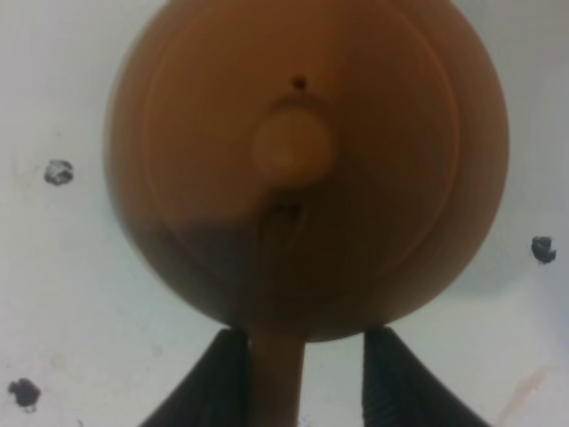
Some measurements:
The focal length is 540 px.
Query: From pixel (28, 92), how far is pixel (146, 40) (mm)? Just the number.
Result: 39
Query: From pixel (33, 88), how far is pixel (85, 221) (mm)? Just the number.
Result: 41
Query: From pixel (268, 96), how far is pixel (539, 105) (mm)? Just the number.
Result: 107
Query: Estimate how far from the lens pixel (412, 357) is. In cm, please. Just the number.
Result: 10.1
